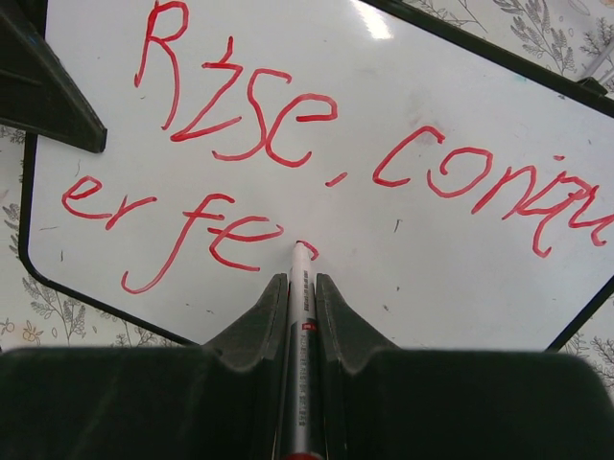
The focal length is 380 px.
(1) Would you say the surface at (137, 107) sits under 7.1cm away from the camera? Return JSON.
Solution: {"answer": false}
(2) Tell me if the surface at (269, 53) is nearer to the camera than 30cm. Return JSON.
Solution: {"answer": true}
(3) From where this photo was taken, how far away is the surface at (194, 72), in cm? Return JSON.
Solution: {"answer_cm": 16.4}
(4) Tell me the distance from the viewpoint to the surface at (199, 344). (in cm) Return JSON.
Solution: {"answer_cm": 21.9}
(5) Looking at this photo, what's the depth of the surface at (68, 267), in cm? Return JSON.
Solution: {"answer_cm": 21.6}
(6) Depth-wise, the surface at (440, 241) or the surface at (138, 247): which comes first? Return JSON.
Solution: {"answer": "surface at (440, 241)"}
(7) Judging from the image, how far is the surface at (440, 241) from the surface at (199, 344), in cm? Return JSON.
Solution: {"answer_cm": 14.6}
